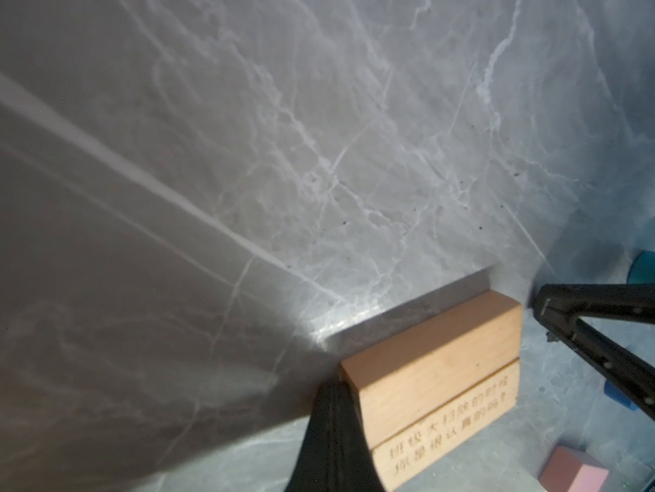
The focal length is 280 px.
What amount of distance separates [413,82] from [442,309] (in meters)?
0.079

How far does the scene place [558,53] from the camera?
103 millimetres

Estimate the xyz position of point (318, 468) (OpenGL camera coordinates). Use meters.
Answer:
(-0.002, -0.046, -0.062)

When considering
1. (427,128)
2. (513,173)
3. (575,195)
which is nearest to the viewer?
(427,128)

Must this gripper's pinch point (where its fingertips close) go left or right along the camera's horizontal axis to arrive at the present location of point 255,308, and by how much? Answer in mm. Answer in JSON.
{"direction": "left", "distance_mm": 22}

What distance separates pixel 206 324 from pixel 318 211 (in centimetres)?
4.2

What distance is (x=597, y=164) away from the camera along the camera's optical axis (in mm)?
131

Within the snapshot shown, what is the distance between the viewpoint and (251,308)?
8.0cm

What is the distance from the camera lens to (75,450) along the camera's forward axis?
7.1 centimetres

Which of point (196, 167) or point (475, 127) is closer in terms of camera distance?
point (196, 167)

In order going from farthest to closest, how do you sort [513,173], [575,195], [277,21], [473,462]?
[473,462], [575,195], [513,173], [277,21]

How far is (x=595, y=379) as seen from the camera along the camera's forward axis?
0.632 ft

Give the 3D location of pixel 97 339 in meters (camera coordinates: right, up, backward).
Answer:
(-0.054, -0.021, -0.067)

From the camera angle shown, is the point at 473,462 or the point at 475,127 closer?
the point at 475,127

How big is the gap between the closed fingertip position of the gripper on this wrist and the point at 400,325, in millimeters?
35

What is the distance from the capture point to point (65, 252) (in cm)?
6.1

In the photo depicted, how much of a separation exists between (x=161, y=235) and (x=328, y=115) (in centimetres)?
5.2

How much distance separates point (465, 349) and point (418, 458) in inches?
1.69

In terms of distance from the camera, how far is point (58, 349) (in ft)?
0.212

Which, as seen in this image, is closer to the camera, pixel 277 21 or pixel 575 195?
pixel 277 21

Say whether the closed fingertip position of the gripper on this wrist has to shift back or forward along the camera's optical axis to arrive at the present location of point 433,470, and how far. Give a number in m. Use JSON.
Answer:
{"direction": "forward", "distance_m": 0.043}

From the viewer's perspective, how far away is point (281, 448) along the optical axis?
96mm

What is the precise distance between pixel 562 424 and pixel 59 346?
10.77 inches

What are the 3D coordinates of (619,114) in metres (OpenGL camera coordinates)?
(0.141, 0.059, -0.128)

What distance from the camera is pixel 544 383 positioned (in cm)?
16.3

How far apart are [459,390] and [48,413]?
12.3 cm

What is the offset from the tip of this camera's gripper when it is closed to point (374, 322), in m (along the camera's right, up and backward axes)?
(0.015, 0.024, -0.004)
